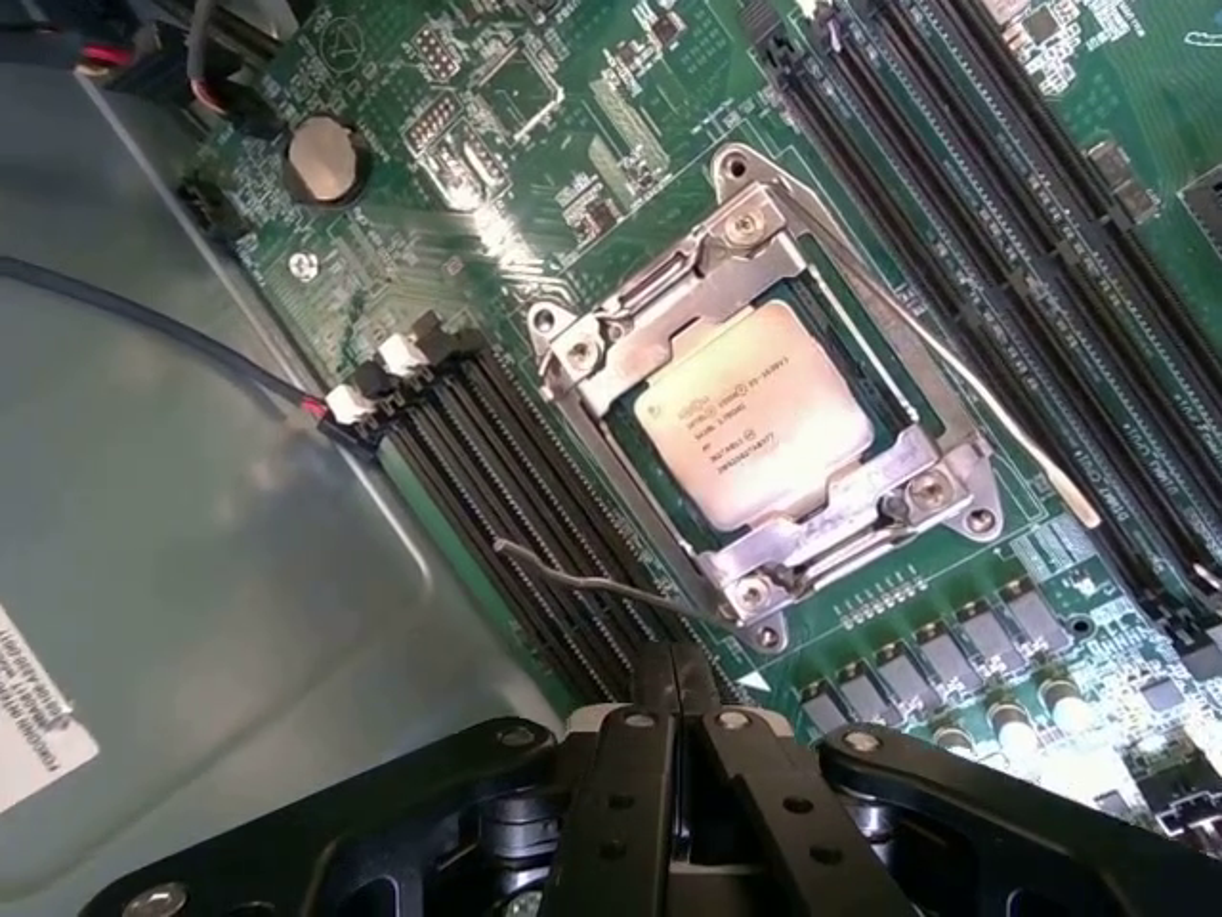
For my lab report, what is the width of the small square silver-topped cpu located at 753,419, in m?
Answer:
approx. 0.042 metres
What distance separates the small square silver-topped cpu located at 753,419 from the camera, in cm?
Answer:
approx. 16.6 centimetres
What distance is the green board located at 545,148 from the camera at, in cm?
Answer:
approx. 17.5 centimetres
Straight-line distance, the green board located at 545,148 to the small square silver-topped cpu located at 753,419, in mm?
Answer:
approx. 80 millimetres
